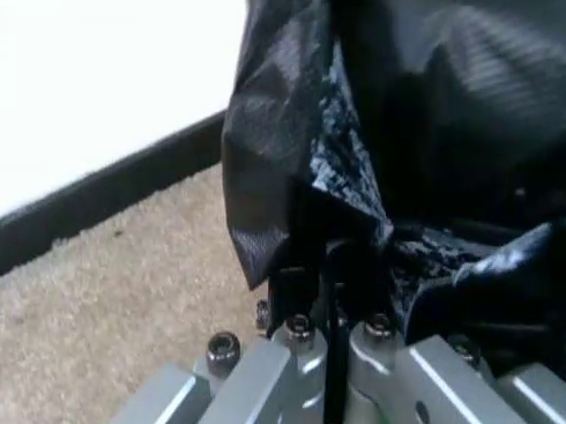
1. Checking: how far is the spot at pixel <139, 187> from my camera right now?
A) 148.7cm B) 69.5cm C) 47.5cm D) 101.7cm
C
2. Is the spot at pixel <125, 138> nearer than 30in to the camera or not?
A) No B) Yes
B
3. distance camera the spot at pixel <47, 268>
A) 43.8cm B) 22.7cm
A
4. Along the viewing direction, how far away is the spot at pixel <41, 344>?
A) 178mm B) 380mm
B
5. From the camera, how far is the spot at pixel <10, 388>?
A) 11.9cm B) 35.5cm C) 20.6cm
B
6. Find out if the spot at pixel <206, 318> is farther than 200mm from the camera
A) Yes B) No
A
